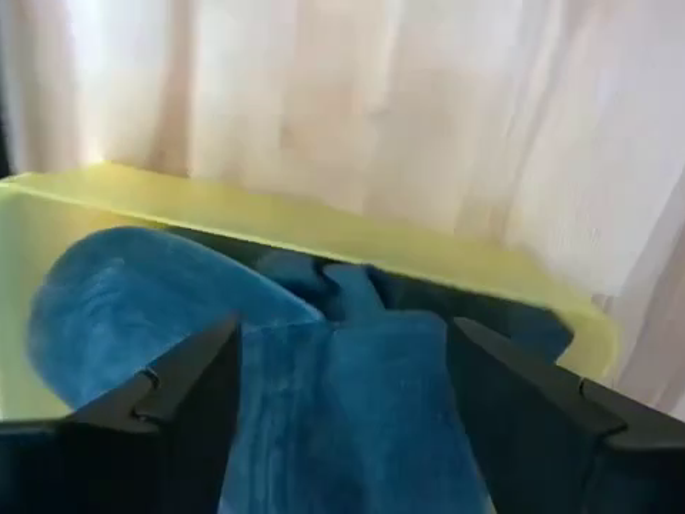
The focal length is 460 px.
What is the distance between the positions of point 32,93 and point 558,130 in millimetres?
247

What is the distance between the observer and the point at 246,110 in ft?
0.70

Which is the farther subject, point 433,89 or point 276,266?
point 433,89

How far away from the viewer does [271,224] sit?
195mm

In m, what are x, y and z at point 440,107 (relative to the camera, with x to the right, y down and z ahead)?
(0.043, -0.065, 0.206)

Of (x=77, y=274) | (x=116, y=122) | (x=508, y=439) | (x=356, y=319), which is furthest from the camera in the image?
(x=116, y=122)

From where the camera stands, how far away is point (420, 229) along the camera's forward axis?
0.751 ft

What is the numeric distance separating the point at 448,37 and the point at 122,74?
0.15 meters

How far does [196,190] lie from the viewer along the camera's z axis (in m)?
0.22

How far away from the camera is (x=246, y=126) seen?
216mm

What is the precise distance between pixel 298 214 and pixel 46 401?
0.16 m

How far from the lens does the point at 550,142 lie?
0.21 meters

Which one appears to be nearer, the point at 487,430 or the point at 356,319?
the point at 487,430

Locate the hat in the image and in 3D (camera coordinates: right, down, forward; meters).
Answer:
(287, 373), at (-0.018, 0.037, 0.146)

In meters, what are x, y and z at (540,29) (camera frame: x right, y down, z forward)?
(0.079, -0.092, 0.190)

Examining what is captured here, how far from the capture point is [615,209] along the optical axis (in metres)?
0.22

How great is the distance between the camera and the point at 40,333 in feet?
0.65

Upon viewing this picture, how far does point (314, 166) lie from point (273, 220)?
0.04 m
